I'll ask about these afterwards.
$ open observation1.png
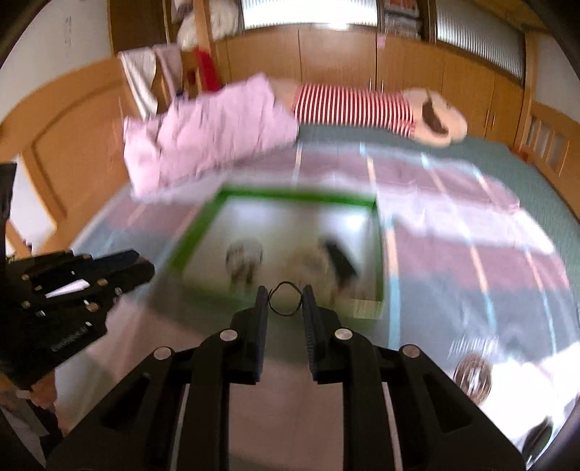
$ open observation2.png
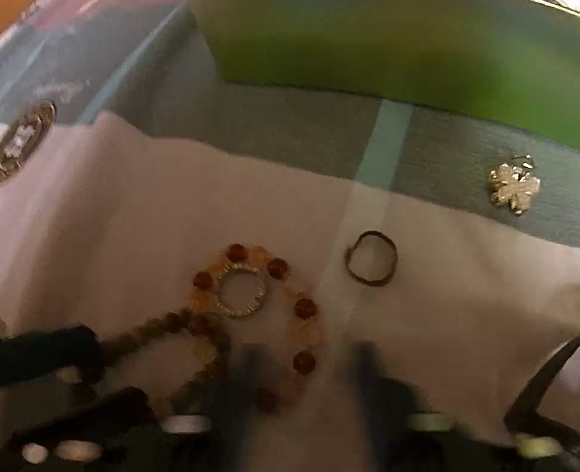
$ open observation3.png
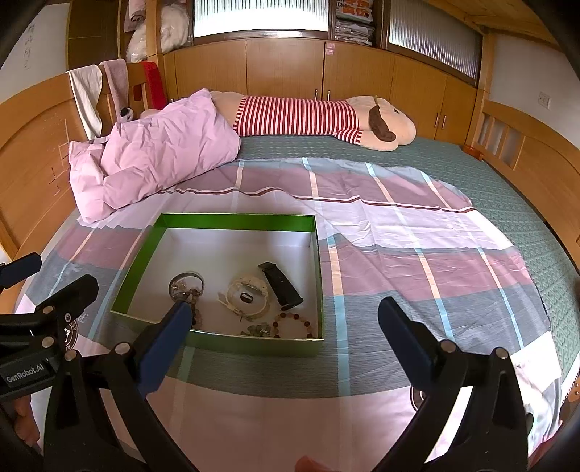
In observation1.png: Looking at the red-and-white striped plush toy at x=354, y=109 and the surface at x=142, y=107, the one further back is the red-and-white striped plush toy at x=354, y=109.
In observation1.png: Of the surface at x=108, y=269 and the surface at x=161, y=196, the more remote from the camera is the surface at x=161, y=196.
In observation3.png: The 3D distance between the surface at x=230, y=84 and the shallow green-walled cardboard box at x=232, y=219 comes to thirty-seven inches.
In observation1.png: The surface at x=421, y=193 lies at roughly eighteen inches from the camera.
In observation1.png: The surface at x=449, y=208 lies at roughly sixteen inches from the camera.
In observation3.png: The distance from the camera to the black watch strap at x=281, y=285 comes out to twelve inches.
